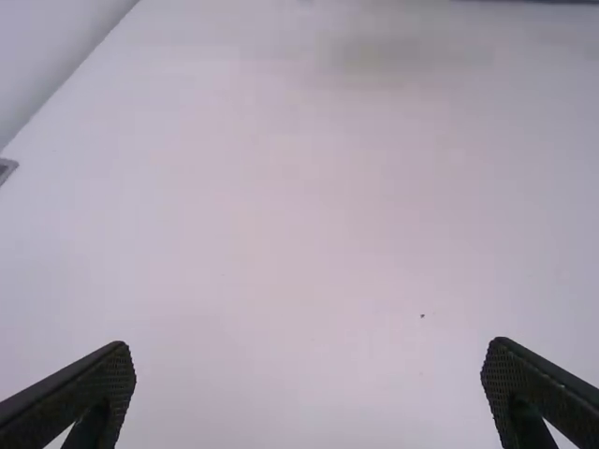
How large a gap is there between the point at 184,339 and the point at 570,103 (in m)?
0.358

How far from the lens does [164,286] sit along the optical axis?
0.839ft

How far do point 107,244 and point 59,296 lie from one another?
48 mm

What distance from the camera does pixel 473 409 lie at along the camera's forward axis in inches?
7.86

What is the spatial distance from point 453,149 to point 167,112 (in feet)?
0.865

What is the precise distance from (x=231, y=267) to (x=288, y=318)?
0.056 meters

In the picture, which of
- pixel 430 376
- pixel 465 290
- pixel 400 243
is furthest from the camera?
pixel 400 243

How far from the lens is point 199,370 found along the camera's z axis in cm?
22.4

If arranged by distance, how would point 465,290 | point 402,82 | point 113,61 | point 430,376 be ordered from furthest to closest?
point 113,61 → point 402,82 → point 465,290 → point 430,376

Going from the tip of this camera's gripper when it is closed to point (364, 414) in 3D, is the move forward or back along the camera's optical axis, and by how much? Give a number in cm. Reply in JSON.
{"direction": "forward", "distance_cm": 10.9}

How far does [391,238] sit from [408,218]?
0.021m

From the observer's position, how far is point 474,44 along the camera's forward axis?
0.359 m

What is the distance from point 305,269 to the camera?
25.2cm

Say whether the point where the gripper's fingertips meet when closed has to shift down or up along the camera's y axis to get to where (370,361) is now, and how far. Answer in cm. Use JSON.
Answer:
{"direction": "down", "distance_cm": 4.5}

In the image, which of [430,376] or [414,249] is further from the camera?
[414,249]

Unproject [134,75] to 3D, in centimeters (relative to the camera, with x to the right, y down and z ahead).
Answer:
(-18.6, -16.4, 38.8)

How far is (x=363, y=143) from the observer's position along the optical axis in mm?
306

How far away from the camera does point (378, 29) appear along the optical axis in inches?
15.19

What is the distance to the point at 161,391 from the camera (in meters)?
0.220

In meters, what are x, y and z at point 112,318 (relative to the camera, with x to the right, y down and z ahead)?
(-0.133, 0.062, 0.247)

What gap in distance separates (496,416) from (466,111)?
0.929 ft

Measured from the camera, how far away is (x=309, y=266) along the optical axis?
0.831 ft

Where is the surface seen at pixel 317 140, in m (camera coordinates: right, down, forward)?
(0.009, -0.075, 0.312)

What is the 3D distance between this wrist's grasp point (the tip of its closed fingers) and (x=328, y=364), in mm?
134

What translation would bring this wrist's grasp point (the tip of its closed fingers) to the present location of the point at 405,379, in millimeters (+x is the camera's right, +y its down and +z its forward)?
(56, 53, 116)

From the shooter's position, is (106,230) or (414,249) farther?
(106,230)

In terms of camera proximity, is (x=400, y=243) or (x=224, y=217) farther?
(x=224, y=217)
